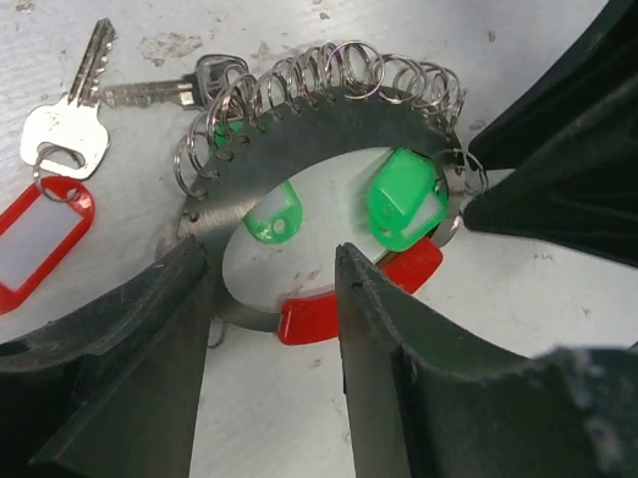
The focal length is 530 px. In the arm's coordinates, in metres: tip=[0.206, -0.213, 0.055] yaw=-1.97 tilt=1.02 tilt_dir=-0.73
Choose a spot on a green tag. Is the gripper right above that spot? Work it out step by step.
Green tag: at (274, 215)
Spot straight below the gripper: (214, 244)
Error right in the picture ≈ 0.022 m
Error up in the picture ≈ 0.010 m
Picture right, in the arm's axes = (cos(yaw), sin(yaw)) = (cos(-1.97), sin(-1.97)) = (-0.389, -0.921)
Picture up, in the arm's axes = (-sin(yaw), cos(yaw)) = (0.921, -0.389)
Move = error right * picture right + error up * picture up = 0.022 * (-0.389, -0.921) + 0.010 * (0.921, -0.389) = (0.001, -0.024) m
New position = tip + move = (0.206, -0.213) + (0.001, -0.024) = (0.207, -0.237) m
Distance to move = sqrt(0.001^2 + (-0.024)^2) = 0.024 m
Lined up (within 0.02 m)? 0.024 >= 0.02, so no
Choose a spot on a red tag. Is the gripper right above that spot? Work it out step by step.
Red tag: at (307, 312)
Spot straight below the gripper: (214, 244)
Error right in the picture ≈ 0.036 m
Error up in the picture ≈ -0.026 m
Picture right, in the arm's axes = (cos(yaw), sin(yaw)) = (cos(-1.97), sin(-1.97)) = (-0.389, -0.921)
Picture up, in the arm's axes = (-sin(yaw), cos(yaw)) = (0.921, -0.389)
Move = error right * picture right + error up * picture up = 0.036 * (-0.389, -0.921) + (-0.026) * (0.921, -0.389) = (-0.038, -0.023) m
New position = tip + move = (0.206, -0.213) + (-0.038, -0.023) = (0.168, -0.236) m
Distance to move = sqrt((-0.038)^2 + (-0.023)^2) = 0.044 m
Lined up (within 0.02 m)? 0.044 >= 0.02, so no
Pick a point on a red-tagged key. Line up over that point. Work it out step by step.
Red-tagged key: at (29, 239)
Spot straight below the gripper: (214, 244)
Error right in the picture ≈ -0.060 m
Error up in the picture ≈ 0.002 m
Picture right, in the arm's axes = (cos(yaw), sin(yaw)) = (cos(-1.97), sin(-1.97)) = (-0.389, -0.921)
Picture up, in the arm's axes = (-sin(yaw), cos(yaw)) = (0.921, -0.389)
Move = error right * picture right + error up * picture up = -0.060 * (-0.389, -0.921) + 0.002 * (0.921, -0.389) = (0.025, 0.054) m
New position = tip + move = (0.206, -0.213) + (0.025, 0.054) = (0.231, -0.159) m
Distance to move = sqrt(0.025^2 + 0.054^2) = 0.060 m
Already lined up (within 0.02 m)? 0.060 >= 0.02, so no
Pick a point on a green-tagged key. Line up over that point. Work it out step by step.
Green-tagged key: at (407, 203)
Spot straight below the gripper: (214, 244)
Error right in the picture ≈ 0.075 m
Error up in the picture ≈ 0.015 m
Picture right, in the arm's axes = (cos(yaw), sin(yaw)) = (cos(-1.97), sin(-1.97)) = (-0.389, -0.921)
Picture up, in the arm's axes = (-sin(yaw), cos(yaw)) = (0.921, -0.389)
Move = error right * picture right + error up * picture up = 0.075 * (-0.389, -0.921) + 0.015 * (0.921, -0.389) = (-0.015, -0.075) m
New position = tip + move = (0.206, -0.213) + (-0.015, -0.075) = (0.191, -0.288) m
Distance to move = sqrt((-0.015)^2 + (-0.075)^2) = 0.076 m
Already lined up (within 0.02 m)? 0.076 >= 0.02, so no
